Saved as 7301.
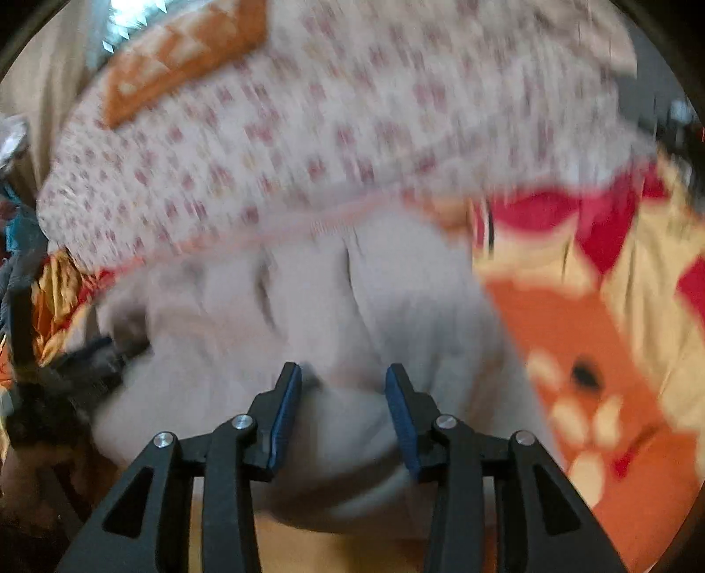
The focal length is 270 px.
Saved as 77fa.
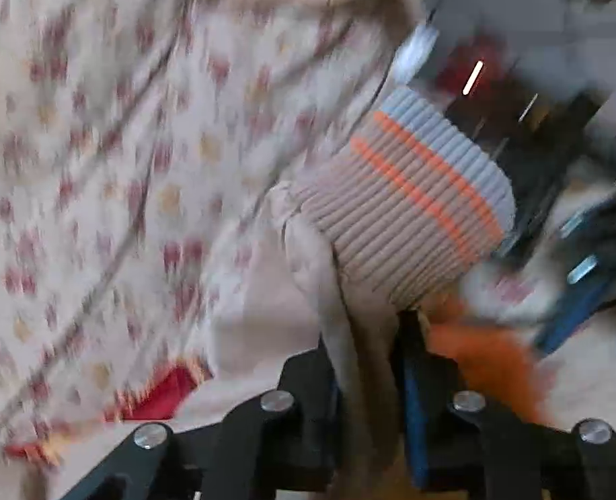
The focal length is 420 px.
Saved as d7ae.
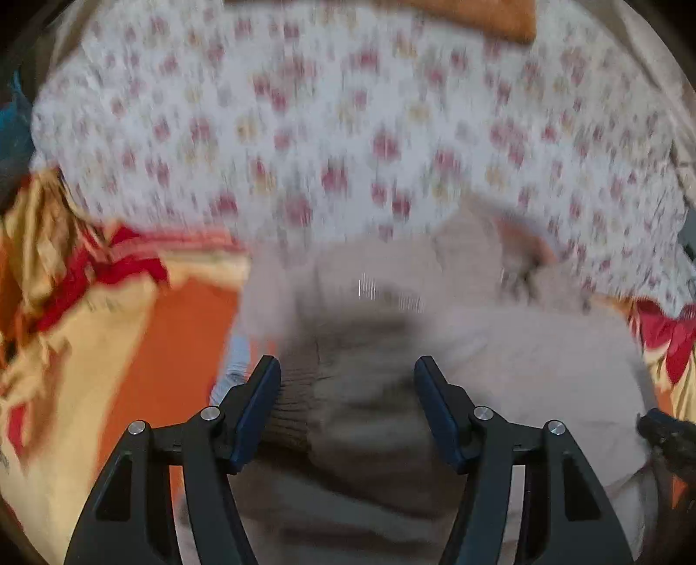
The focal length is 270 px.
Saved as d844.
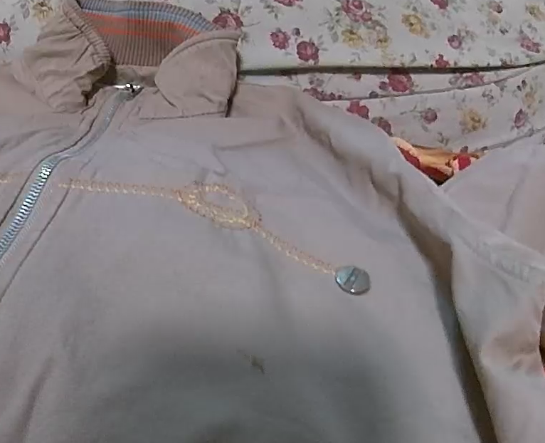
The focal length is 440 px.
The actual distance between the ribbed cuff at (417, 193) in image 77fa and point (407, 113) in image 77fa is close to 2.4 centimetres.
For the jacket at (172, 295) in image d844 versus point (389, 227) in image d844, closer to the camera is the jacket at (172, 295) in image d844.
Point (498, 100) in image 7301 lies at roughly 26.4 centimetres from the camera.
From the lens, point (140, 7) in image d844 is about 31.0 centimetres away.
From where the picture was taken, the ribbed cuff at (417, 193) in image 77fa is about 10.2 centimetres away.
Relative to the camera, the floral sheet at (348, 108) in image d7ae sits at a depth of 21.6 centimetres.
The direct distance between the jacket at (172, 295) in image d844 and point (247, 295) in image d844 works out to 2.7 centimetres.
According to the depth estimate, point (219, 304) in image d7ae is 19.9 centimetres from the camera.
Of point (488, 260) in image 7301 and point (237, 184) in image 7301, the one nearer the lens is point (488, 260) in image 7301.
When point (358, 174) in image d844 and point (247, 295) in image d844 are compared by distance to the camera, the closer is point (247, 295) in image d844.
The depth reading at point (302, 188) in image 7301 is 34.4 centimetres.
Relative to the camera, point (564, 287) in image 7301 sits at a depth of 18.6 centimetres.
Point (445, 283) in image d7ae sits 22.4 centimetres from the camera.
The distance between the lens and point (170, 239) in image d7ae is 24.6 centimetres.
